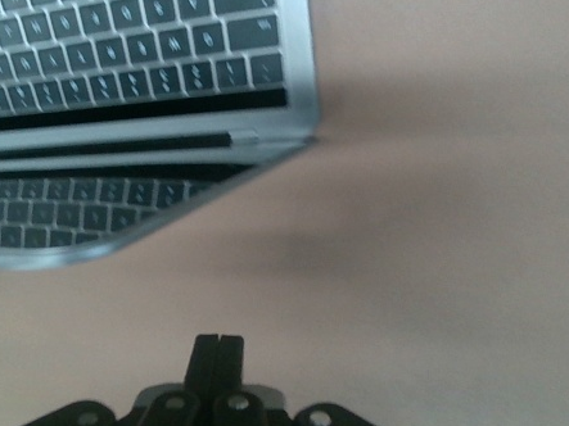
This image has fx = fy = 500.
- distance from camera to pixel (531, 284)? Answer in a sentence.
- The picture puts pixel (531, 284) at a depth of 281 mm.
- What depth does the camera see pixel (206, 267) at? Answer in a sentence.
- By my estimate, pixel (206, 267) is 318 mm from the camera.
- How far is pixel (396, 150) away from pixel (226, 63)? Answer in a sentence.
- The direct distance between pixel (396, 150) and pixel (226, 63) works out to 99 mm.
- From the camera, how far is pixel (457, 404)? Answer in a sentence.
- The distance between the lens and pixel (457, 404) is 325 mm.
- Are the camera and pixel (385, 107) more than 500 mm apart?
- no
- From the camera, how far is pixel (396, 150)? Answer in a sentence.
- Pixel (396, 150) appears at a camera distance of 263 mm.
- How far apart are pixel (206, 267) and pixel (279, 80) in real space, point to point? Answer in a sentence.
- In the real scene, pixel (206, 267) and pixel (279, 80) are separated by 131 mm, point to point.
